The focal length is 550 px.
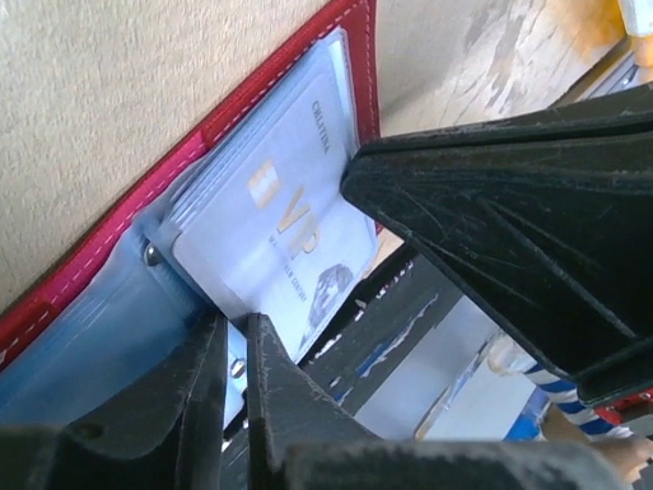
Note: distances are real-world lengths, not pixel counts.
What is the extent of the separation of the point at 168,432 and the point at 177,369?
0.093 feet

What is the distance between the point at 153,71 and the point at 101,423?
0.193 ft

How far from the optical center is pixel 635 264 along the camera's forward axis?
0.449 feet

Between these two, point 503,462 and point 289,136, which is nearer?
point 503,462

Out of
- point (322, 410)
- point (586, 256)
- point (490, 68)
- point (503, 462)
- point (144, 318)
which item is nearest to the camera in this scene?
point (503, 462)

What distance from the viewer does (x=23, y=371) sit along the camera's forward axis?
3.87 inches

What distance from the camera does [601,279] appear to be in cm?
14.1

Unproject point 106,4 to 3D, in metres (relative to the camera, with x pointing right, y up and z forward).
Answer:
(-0.034, 0.037, 0.079)

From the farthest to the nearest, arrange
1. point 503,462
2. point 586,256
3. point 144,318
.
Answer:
point 586,256 → point 144,318 → point 503,462

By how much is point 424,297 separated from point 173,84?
269 millimetres

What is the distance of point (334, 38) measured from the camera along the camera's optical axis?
0.418 ft

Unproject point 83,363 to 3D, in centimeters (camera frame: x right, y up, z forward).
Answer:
(-5.1, -2.5, 11.0)

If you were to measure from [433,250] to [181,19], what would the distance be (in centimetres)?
9.3

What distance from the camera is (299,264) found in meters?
0.16

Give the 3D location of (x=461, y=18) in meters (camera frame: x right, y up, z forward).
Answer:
(0.046, 0.078, 0.192)

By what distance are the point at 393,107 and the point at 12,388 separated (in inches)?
5.50

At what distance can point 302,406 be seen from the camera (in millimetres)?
85

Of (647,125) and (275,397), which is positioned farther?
(647,125)

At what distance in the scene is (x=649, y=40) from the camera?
0.35 m

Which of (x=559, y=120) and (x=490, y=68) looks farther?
(x=490, y=68)

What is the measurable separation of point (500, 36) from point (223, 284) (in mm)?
174

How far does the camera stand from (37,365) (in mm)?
100

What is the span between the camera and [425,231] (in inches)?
6.05
